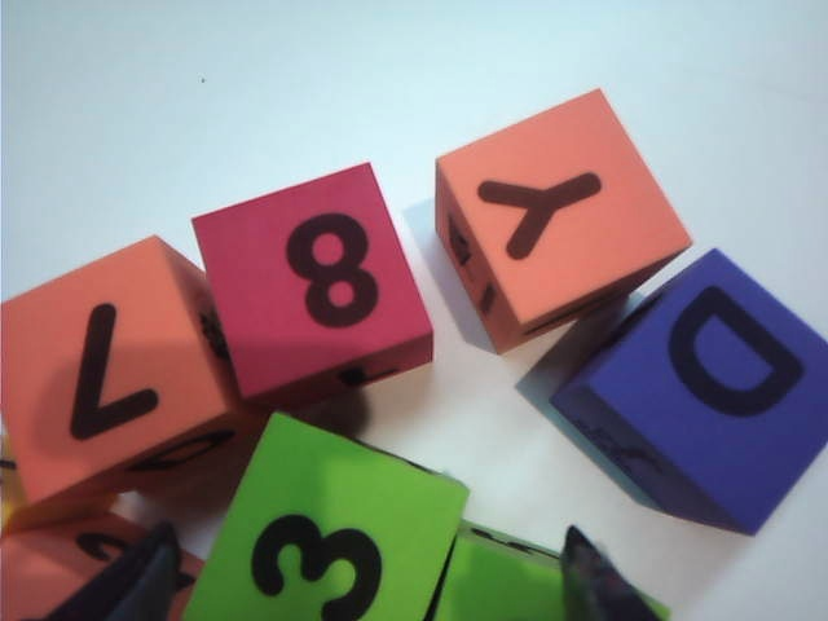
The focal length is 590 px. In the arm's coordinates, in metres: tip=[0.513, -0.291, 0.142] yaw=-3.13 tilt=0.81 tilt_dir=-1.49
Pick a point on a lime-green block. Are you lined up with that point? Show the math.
Lime-green block: pixel (338, 531)
Where the gripper would land, going straight down: (395, 532)
Error right in the image ≈ -0.013 m
Error up in the image ≈ 0.000 m
Image right, in the arm's axes = (cos(yaw), sin(yaw)) = (cos(-3.13), sin(-3.13)) = (-1.000, -0.012)
Image up, in the arm's axes = (-sin(yaw), cos(yaw)) = (0.012, -1.000)
Move = error right * image right + error up * image up = -0.013 * (-1.000, -0.012) + 0.000 * (0.012, -1.000) = (0.013, 0.000) m
New position = tip + move = (0.513, -0.291) + (0.013, 0.000) = (0.526, -0.291) m
Distance to move = sqrt(0.013^2 + 0.000^2) = 0.013 m
Lined up (within 0.02 m)? 0.013 < 0.02, so yes
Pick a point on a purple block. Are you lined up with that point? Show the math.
Purple block: pixel (703, 397)
Where the gripper would land, going straight down: (395, 532)
Error right in the image ≈ 0.072 m
Error up in the image ≈ 0.032 m
Image right, in the arm's axes = (cos(yaw), sin(yaw)) = (cos(-3.13), sin(-3.13)) = (-1.000, -0.012)
Image up, in the arm's axes = (-sin(yaw), cos(yaw)) = (0.012, -1.000)
Move = error right * image right + error up * image up = 0.072 * (-1.000, -0.012) + 0.032 * (0.012, -1.000) = (-0.072, -0.033) m
New position = tip + move = (0.513, -0.291) + (-0.072, -0.033) = (0.441, -0.324) m
Distance to move = sqrt((-0.072)^2 + (-0.033)^2) = 0.079 m
Lined up (within 0.02 m)? 0.079 >= 0.02, so no
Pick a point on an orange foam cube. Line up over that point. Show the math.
Orange foam cube: pixel (49, 562)
Where the gripper would land, going straight down: (395, 532)
Error right in the image ≈ -0.078 m
Error up in the image ≈ -0.009 m
Image right, in the arm's axes = (cos(yaw), sin(yaw)) = (cos(-3.13), sin(-3.13)) = (-1.000, -0.012)
Image up, in the arm's axes = (-sin(yaw), cos(yaw)) = (0.012, -1.000)
Move = error right * image right + error up * image up = -0.078 * (-1.000, -0.012) + (-0.009) * (0.012, -1.000) = (0.078, 0.010) m
New position = tip + move = (0.513, -0.291) + (0.078, 0.010) = (0.591, -0.281) m
Distance to move = sqrt(0.078^2 + 0.010^2) = 0.079 m
Already lined up (within 0.02 m)? 0.079 >= 0.02, so no
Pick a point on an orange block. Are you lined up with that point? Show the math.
Orange block: pixel (556, 220)
Where the gripper would land, going straight down: (395, 532)
Error right in the image ≈ 0.039 m
Error up in the image ≈ 0.077 m
Image right, in the arm's axes = (cos(yaw), sin(yaw)) = (cos(-3.13), sin(-3.13)) = (-1.000, -0.012)
Image up, in the arm's axes = (-sin(yaw), cos(yaw)) = (0.012, -1.000)
Move = error right * image right + error up * image up = 0.039 * (-1.000, -0.012) + 0.077 * (0.012, -1.000) = (-0.038, -0.077) m
New position = tip + move = (0.513, -0.291) + (-0.038, -0.077) = (0.475, -0.368) m
Distance to move = sqrt((-0.038)^2 + (-0.077)^2) = 0.086 m
Lined up (within 0.02 m)? 0.086 >= 0.02, so no
